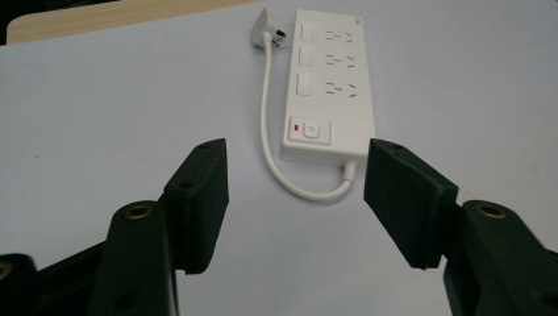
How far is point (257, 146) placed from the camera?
276 mm

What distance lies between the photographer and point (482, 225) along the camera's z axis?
0.067 meters

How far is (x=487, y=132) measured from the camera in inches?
12.08

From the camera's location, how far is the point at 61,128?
0.891 ft

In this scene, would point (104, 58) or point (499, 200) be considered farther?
point (104, 58)

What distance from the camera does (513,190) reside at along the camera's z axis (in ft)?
0.887

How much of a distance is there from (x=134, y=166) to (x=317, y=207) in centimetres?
16.7

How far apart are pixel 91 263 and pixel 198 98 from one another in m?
0.258

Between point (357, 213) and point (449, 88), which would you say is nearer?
point (357, 213)

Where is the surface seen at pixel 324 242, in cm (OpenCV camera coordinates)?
(3.7, 6.8, 23.1)

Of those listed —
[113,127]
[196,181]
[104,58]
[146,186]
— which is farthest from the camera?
[104,58]

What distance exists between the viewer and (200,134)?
0.915 feet

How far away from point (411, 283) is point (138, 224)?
21.9cm

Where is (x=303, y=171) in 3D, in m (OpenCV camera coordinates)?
(0.022, 0.012, 0.265)

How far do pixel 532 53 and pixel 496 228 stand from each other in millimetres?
467

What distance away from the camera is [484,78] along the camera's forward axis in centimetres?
35.4

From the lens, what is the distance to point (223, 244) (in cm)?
22.5

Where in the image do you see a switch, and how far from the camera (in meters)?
(311, 129), 0.258 meters

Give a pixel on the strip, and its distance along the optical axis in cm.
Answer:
[332, 84], 29.3 cm
